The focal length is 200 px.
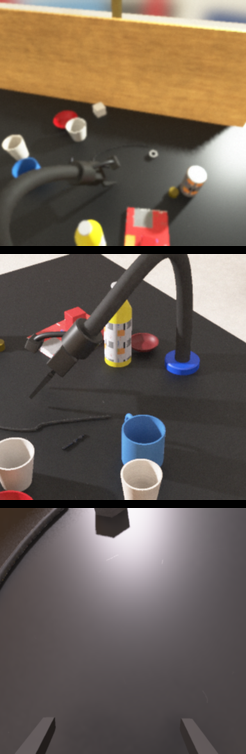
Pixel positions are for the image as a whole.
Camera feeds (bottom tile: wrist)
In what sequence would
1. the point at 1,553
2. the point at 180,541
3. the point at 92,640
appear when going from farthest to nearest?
the point at 1,553
the point at 180,541
the point at 92,640

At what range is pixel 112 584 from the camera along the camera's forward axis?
0.518ft

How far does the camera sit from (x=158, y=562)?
0.160m

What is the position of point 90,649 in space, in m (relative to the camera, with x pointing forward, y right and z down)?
(0.138, -0.023, 0.013)

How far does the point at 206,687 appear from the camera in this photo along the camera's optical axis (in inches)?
4.63

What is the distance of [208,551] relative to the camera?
0.157 metres

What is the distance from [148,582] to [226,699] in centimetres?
9.6

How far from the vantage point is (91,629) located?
0.144m

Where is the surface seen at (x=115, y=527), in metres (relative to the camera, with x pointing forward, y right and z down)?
(0.183, -0.007, -0.098)

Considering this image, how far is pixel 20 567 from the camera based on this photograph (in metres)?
0.181

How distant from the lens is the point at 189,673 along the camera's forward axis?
0.122 metres

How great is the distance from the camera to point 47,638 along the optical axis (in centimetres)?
14.7

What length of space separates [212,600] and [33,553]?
0.165 m

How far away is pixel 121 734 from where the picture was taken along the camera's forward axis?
0.114 m

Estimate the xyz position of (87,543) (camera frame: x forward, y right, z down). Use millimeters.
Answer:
(180, -33, -81)

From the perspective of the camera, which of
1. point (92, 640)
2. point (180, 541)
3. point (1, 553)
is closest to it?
point (92, 640)

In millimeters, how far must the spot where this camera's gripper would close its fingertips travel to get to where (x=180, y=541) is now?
148

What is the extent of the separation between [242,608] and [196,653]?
45mm

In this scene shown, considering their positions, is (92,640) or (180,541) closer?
(92,640)

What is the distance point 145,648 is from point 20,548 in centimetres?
15.3

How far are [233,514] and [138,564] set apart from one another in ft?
0.305

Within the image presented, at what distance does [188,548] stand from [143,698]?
124mm

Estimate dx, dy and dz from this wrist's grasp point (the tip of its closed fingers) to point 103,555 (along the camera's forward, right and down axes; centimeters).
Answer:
(7.0, -1.5, -11.5)

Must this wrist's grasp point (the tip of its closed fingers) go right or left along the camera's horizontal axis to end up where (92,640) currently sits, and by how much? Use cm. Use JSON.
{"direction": "left", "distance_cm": 1.9}
